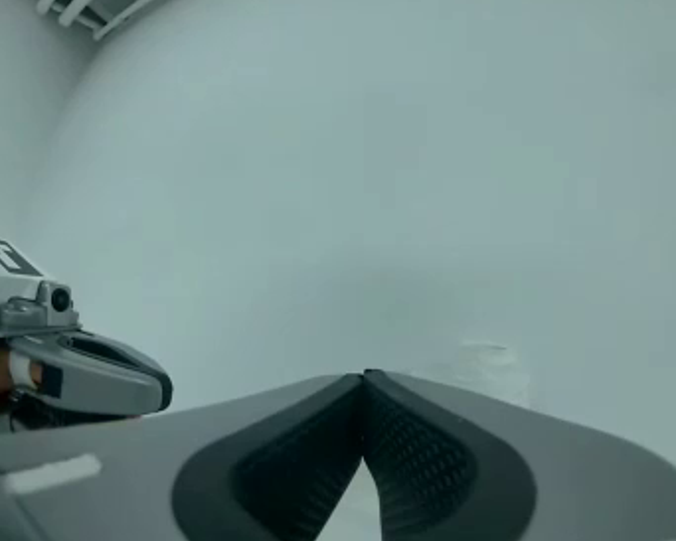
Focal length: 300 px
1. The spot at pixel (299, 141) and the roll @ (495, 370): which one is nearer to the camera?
the roll @ (495, 370)
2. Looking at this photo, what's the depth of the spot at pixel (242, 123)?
roughly 588 mm
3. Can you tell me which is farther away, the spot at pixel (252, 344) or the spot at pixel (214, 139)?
the spot at pixel (214, 139)
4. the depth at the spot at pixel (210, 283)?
roughly 527 mm
